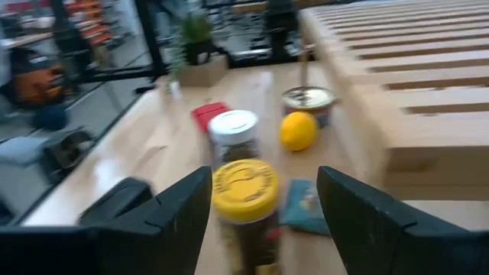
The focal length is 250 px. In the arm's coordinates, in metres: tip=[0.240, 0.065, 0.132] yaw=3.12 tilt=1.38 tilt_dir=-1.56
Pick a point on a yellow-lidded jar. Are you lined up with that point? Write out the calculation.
Yellow-lidded jar: pixel (246, 211)
Going straight down, the gripper lands: below the image
Error right in the image ≈ -0.015 m
Error up in the image ≈ 0.023 m
Image right, in the arm's axes = (cos(yaw), sin(yaw)) = (cos(3.12), sin(3.12)) = (-1.000, 0.022)
Image up, in the arm's axes = (-sin(yaw), cos(yaw)) = (-0.022, -1.000)
Move = error right × image right + error up × image up = -0.015 × (-1.000, 0.022) + 0.023 × (-0.022, -1.000) = (0.014, -0.023) m
Goal = tip + move = (0.240, 0.065) + (0.014, -0.023) = (0.254, 0.042) m
Distance to move = √(0.014² + (-0.023)²) = 0.027 m
Lined up (within 0.02 m)? 0.027 ≥ 0.02, so no
